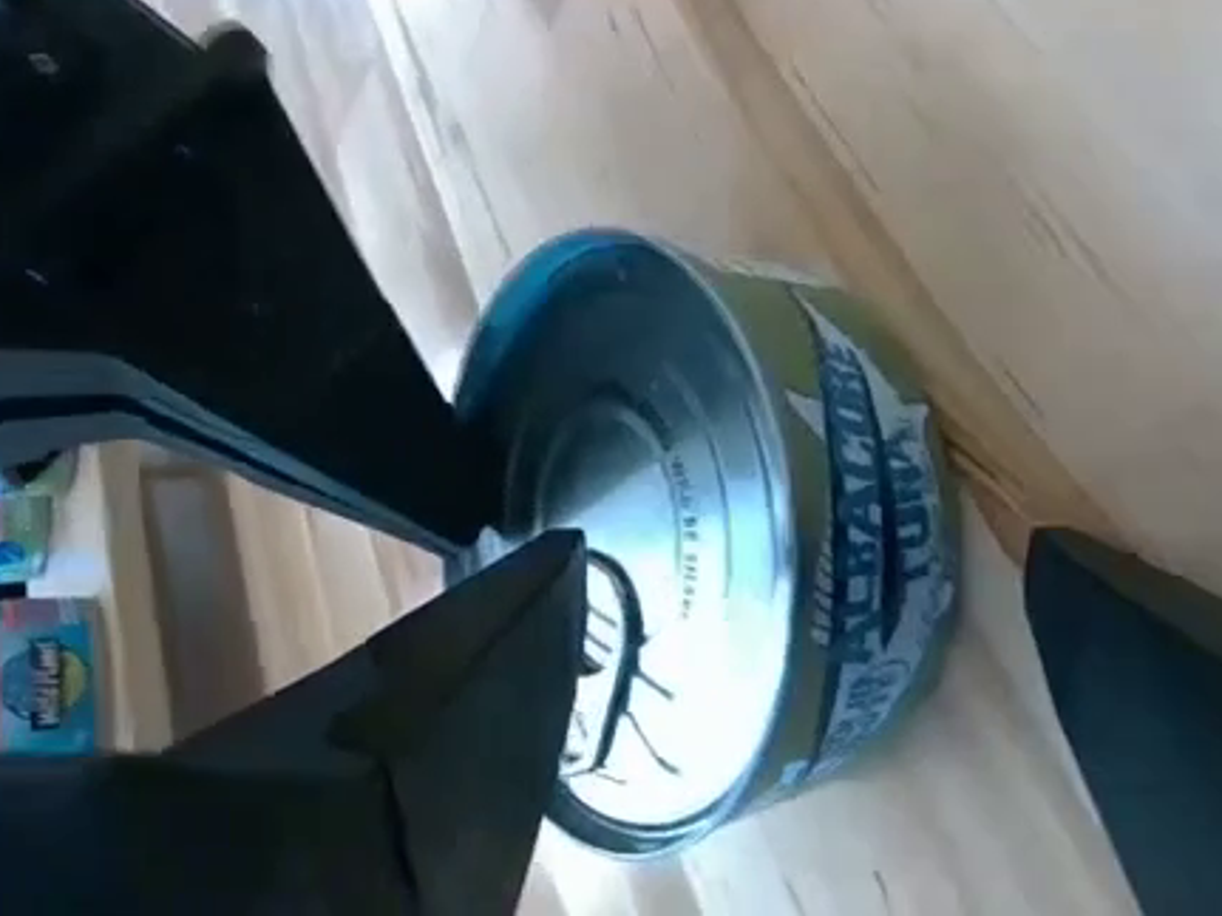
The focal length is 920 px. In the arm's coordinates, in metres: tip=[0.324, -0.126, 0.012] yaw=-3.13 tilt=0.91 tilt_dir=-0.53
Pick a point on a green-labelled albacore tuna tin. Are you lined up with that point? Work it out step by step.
Green-labelled albacore tuna tin: pixel (693, 392)
Going straight down, the gripper lands at: (819, 573)
Offset right in the image ≈ -0.015 m
Offset up in the image ≈ 0.022 m
Image right, in the arm's axes = (cos(yaw), sin(yaw)) = (cos(-3.13), sin(-3.13)) = (-1.000, -0.012)
Image up, in the arm's axes = (-sin(yaw), cos(yaw)) = (0.012, -1.000)
Move = offset right · image right + offset up · image up = -0.015 · (-1.000, -0.012) + 0.022 · (0.012, -1.000) = (0.015, -0.022) m
New position = tip + move = (0.324, -0.126) + (0.015, -0.022) = (0.339, -0.148) m
Distance to move = √(0.015² + (-0.022)²) = 0.027 m
Lined up (within 0.02 m)? 0.027 ≥ 0.02, so no
